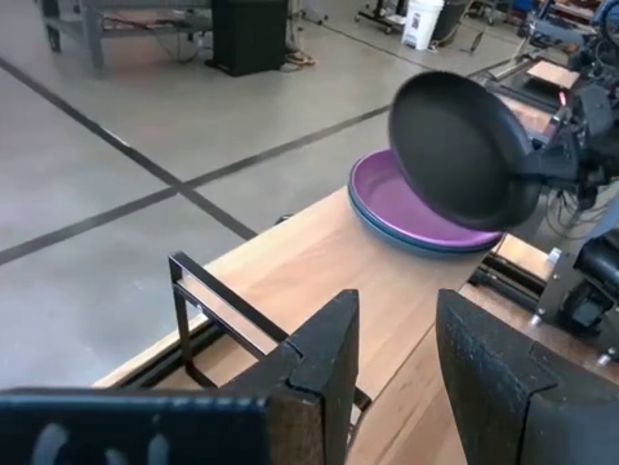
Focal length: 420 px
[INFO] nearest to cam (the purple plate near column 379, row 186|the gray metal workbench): The purple plate
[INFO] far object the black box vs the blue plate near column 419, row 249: The black box
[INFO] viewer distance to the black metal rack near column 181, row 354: 45.5 cm
